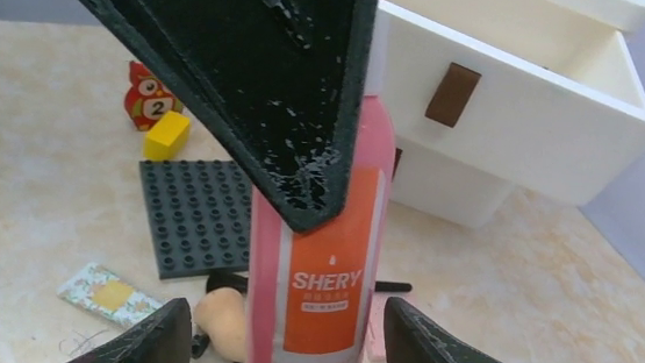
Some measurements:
In a depth map from this camera where larger values mean farther, would the pink spray bottle located at <313, 268> have a larger value than the yellow brick located at <165, 140>?
A. no
B. yes
-> A
If the gripper moved left, as seen from its wrist camera, would that carry it toward the yellow brick located at <165, 140>?
A. yes
B. no
-> A
As a shutter curtain closes across the frame starting from the left, which is hidden last, the yellow brick located at <165, 140> or the pink spray bottle located at <313, 268>?
A. the pink spray bottle
B. the yellow brick
-> A
Using top-left origin pixel coordinates, which of the yellow brick located at <165, 140> or the pink spray bottle located at <313, 268> has the minimum vertical coordinate?
A. the yellow brick
B. the pink spray bottle
-> A
Viewed upside down, would the yellow brick located at <165, 140> look higher in the photo than the pink spray bottle located at <313, 268>?
A. yes
B. no
-> B
